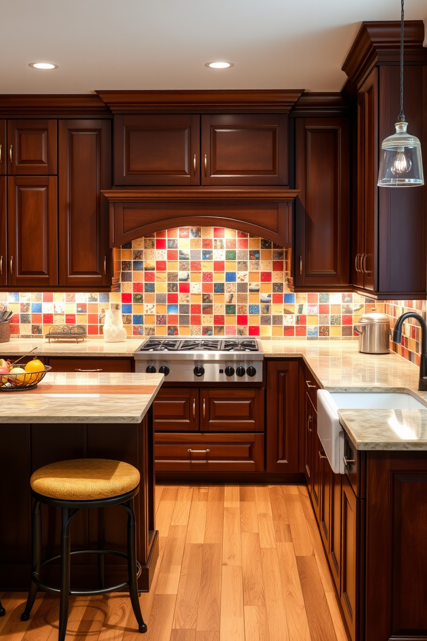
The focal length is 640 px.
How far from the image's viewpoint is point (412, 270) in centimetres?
342

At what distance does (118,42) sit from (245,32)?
0.68 m

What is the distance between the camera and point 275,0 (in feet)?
9.39

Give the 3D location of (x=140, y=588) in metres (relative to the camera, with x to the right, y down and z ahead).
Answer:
(-0.33, 1.22, 2.92)

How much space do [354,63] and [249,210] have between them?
3.92 feet

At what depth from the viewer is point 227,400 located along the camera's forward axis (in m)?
4.35

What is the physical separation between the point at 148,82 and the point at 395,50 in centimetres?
161

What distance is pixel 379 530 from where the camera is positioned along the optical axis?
2.22 meters

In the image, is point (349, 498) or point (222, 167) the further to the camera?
point (222, 167)

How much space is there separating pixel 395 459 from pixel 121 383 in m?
1.39

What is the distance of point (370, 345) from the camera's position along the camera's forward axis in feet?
13.8

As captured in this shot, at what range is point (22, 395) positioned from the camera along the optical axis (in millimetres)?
2790

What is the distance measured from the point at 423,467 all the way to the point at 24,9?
2.64 metres

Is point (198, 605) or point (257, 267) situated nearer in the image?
point (198, 605)

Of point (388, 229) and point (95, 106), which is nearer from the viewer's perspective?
point (388, 229)

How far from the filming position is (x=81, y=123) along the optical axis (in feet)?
14.8

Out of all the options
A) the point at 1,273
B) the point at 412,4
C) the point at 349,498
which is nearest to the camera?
the point at 349,498

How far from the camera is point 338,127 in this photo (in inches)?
176

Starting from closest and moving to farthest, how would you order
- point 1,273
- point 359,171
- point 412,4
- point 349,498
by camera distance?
1. point 349,498
2. point 412,4
3. point 359,171
4. point 1,273

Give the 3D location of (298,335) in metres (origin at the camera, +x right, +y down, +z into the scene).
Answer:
(0.64, 0.12, 4.86)

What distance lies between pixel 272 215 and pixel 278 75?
908mm

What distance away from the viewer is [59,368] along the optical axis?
4319 millimetres

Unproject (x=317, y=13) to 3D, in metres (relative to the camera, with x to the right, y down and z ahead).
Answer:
(0.49, -1.45, 3.00)
